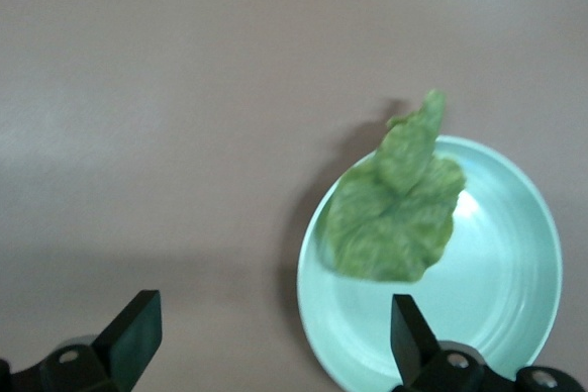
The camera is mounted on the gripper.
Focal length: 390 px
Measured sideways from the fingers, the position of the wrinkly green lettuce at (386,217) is 7.1 centimetres right.
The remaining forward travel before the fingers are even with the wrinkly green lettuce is 12.0 centimetres.
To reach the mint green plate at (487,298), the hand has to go right.
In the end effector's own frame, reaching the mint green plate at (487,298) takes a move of 15.4 centimetres right, 5.3 centimetres down and 13.2 centimetres forward.
